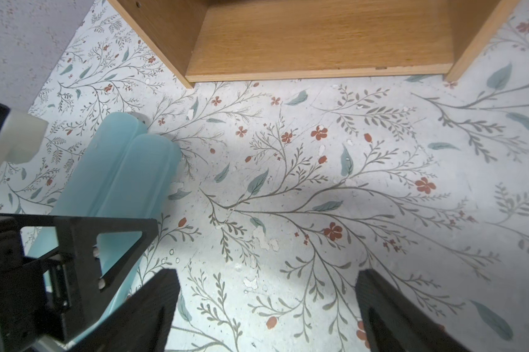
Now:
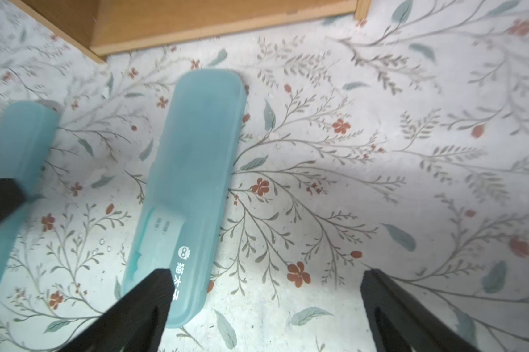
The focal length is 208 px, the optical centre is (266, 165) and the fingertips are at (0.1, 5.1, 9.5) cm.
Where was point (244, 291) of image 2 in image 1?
[308, 337]
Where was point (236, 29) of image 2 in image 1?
[321, 75]
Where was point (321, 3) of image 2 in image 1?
[413, 62]
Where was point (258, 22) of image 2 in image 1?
[344, 72]
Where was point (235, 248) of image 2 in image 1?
[302, 289]
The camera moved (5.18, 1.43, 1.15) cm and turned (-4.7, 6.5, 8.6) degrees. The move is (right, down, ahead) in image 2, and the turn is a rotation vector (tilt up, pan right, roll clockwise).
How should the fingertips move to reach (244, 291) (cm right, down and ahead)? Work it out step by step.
In image 1: (308, 337)
Lens distortion: small
With the camera's turn undone = (308, 337) rotated by (4.7, -6.5, -8.6) degrees = (304, 301)
Shift in x = 304 − 244 = 60 px
Pixels from centre = 304 − 266 = 38 px
Depth = (focal length × move right − pixels from centre × move ahead) / shift = (208 × 5.18 − 38 × 1.15) / 60 = (1077.44 − 43.7) / 60 = 1033.74 / 60 = 17.2 cm
Right of the camera ≈ -1.9 cm
Down from the camera ≈ 9.7 cm
From the fingertips = (right, down, depth) − fingertips = (-1.9, 9.7, 17.2) − (0.1, 5.1, 9.5) = (-2.0, 4.6, 7.7) cm
Is that point where the fingertips would close? no
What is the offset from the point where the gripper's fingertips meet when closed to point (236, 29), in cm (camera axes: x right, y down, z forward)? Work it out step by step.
In image 1: (321, 75)
Lens distortion: small
With the camera's turn undone = (321, 75) rotated by (4.7, -6.5, -8.6) degrees = (283, 50)
Shift in x = 283 − 236 = 47 px
Pixels from centre = 283 − 266 = 17 px
Depth = (focal length × move right − pixels from centre × move ahead) / shift = (208 × 5.18 − 17 × 1.15) / 47 = (1077.44 − 19.55) / 47 = 1057.89 / 47 = 22.5 cm
Right of the camera ≈ -3.2 cm
Down from the camera ≈ -13.8 cm
From the fingertips = (right, down, depth) − fingertips = (-3.2, -13.8, 22.5) − (0.1, 5.1, 9.5) = (-3.3, -18.9, 13.0) cm
Is that point where the fingertips would close? no
